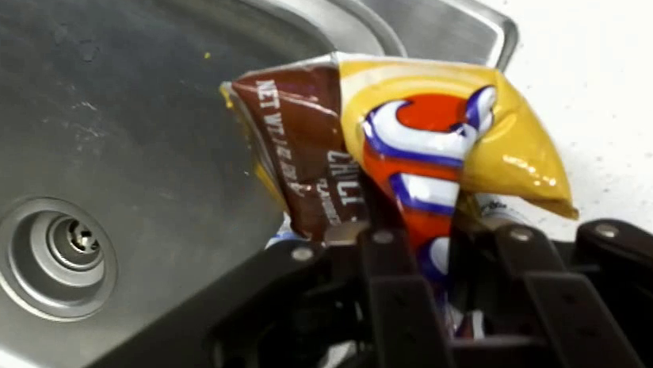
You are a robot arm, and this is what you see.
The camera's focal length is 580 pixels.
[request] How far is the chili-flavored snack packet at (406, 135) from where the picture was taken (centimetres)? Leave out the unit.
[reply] 14.2
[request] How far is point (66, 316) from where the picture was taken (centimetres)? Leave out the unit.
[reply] 50.7
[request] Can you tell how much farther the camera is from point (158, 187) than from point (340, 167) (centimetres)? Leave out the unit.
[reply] 29.8
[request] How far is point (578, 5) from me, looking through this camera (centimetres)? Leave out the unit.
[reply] 25.3
